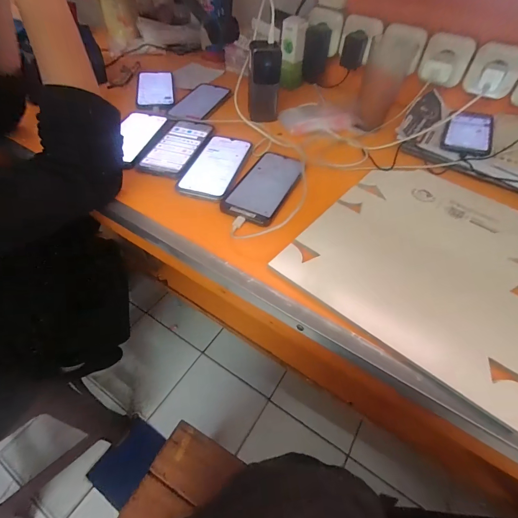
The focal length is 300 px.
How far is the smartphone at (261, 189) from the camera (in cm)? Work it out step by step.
Opposite edges: (290, 157), (247, 221)
Actual size parallel to the image plane ~ 12.1 cm
Size in pixels = sqrt((290 - 247)**2 + (221 - 157)**2) = 77 px
Distance = focal length * actual size / size in pixels = 300 * 12.1 / 77 = 47.1 cm
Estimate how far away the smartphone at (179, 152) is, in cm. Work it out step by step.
Opposite edges: (201, 123), (154, 174)
Actual size parallel to the image plane ~ 12.5 cm
Size in pixels = sqrt((201 - 154)**2 + (174 - 123)**2) = 69 px
Distance = focal length * actual size / size in pixels = 300 * 12.5 / 69 = 54.3 cm
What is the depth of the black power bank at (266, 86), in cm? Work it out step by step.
Opposite edges: (266, 40), (263, 122)
Actual size parallel to the image plane ~ 16.1 cm
Size in pixels = sqrt((266 - 263)**2 + (122 - 40)**2) = 82 px
Distance = focal length * actual size / size in pixels = 300 * 16.1 / 82 = 58.9 cm
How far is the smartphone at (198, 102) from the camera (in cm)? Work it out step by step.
Opposite edges: (168, 116), (230, 90)
Actual size parallel to the image plane ~ 14.6 cm
Size in pixels = sqrt((230 - 168)**2 + (116 - 90)**2) = 67 px
Distance = focal length * actual size / size in pixels = 300 * 14.6 / 67 = 65.4 cm
